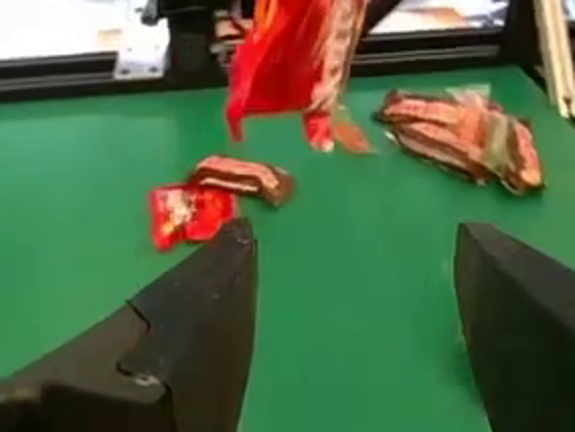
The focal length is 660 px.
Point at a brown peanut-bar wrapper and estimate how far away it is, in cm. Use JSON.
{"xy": [250, 177], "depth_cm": 54.7}
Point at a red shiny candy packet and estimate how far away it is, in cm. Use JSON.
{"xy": [320, 13], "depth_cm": 18.9}
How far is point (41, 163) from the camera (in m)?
0.594
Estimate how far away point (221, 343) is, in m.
0.078
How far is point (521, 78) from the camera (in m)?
0.701
